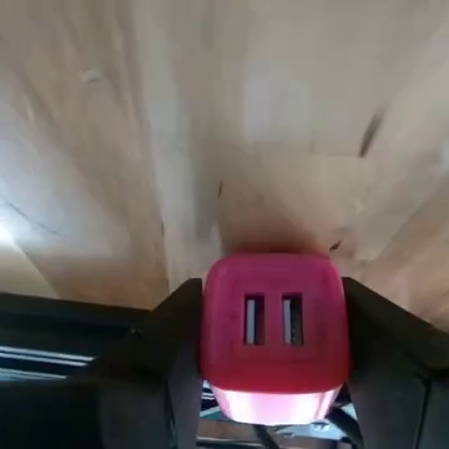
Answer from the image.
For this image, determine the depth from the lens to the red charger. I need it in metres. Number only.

0.089

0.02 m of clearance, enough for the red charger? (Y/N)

N

